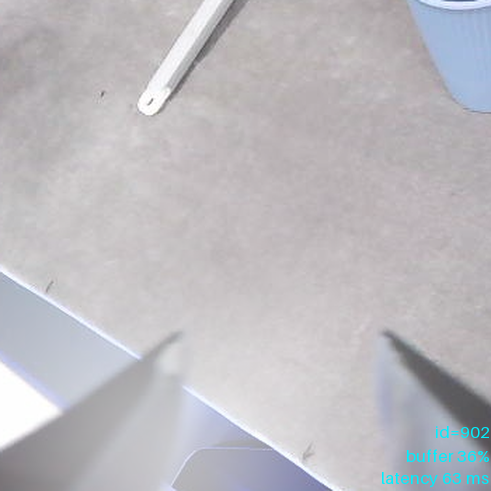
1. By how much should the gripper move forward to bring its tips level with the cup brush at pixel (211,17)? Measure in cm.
38.6 centimetres from the fingertips.
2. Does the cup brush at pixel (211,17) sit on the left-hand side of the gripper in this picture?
Yep.
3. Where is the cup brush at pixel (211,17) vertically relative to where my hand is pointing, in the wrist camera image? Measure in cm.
About 4.6 centimetres up.
